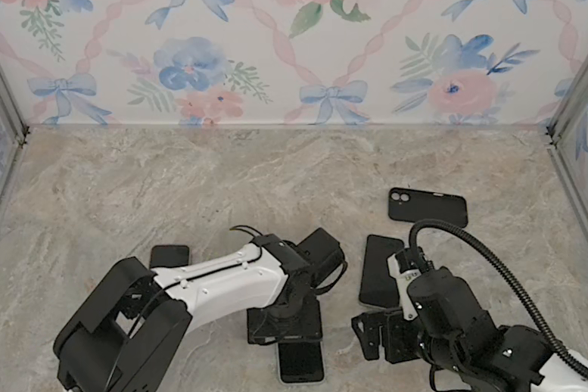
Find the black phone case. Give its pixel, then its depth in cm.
(450, 210), 110.3 cm
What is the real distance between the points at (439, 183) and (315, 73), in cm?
33.8
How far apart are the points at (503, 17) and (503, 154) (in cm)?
29.2
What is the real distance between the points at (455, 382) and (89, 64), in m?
0.895
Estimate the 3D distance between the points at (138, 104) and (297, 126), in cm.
35.2
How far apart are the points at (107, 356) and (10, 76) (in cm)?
83.6
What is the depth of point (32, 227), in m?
1.071
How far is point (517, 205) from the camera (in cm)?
111.4
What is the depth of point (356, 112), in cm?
124.8
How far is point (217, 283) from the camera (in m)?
0.582
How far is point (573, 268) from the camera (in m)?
1.020
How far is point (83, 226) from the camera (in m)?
1.073
